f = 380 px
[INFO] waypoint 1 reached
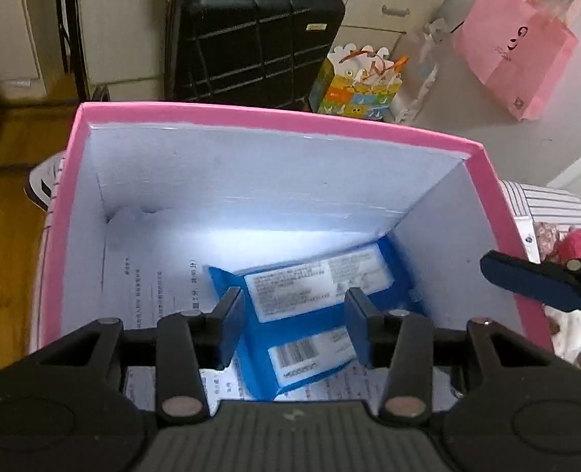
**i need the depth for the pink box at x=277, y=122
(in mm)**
I'd estimate 158 mm.

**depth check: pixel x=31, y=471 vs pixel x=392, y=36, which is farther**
I think pixel x=392, y=36.

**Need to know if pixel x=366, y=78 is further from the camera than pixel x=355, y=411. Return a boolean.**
True

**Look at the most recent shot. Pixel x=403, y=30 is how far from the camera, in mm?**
The depth is 1061 mm.

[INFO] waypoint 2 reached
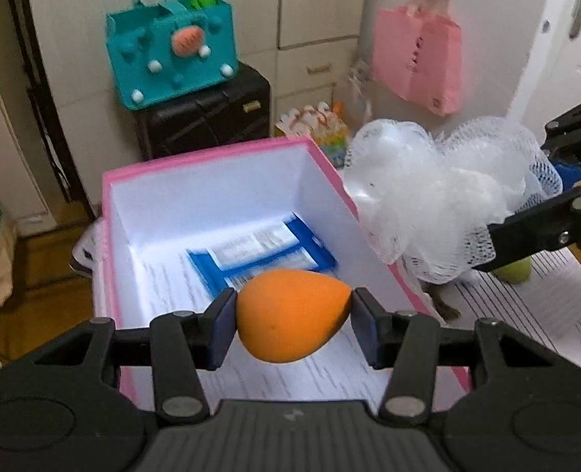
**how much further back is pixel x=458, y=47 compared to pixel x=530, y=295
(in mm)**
Roughly 460 mm.

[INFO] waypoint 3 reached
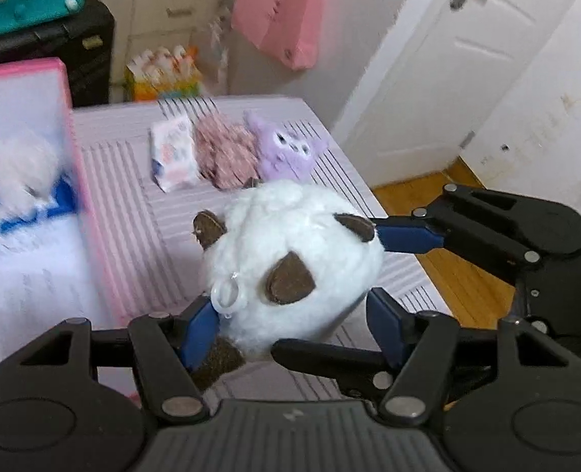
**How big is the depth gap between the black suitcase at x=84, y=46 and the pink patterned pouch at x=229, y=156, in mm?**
About 353 mm.

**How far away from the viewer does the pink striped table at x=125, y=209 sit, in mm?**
I'd say 342 mm.

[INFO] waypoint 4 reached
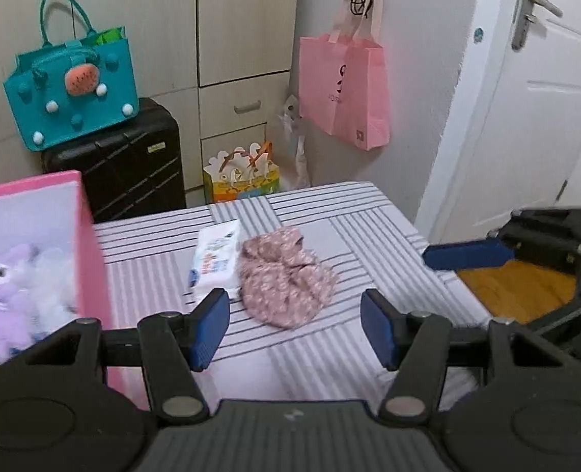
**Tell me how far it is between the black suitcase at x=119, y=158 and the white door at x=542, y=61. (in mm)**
Just about 1125 mm.

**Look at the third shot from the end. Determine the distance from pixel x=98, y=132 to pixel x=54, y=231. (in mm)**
My estimate is 470 mm.

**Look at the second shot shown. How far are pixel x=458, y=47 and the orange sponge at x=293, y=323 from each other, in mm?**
My estimate is 996 mm.

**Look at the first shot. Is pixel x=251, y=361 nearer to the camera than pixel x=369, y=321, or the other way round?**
Looks like pixel x=369, y=321.

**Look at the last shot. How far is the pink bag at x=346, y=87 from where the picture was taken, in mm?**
The depth is 929 mm.

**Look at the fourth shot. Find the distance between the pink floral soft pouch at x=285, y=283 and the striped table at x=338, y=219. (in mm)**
Around 150 mm.

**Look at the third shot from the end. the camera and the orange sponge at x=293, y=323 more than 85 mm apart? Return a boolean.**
True

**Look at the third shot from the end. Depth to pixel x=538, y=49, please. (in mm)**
701 mm or so.

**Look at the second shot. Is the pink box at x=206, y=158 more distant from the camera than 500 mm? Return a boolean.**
False

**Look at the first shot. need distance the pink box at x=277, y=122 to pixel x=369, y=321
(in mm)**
About 92 mm, straight-line.

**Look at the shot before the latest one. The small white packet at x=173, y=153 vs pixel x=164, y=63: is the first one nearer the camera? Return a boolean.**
True

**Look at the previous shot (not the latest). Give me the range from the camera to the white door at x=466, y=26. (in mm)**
It's 877 mm away.

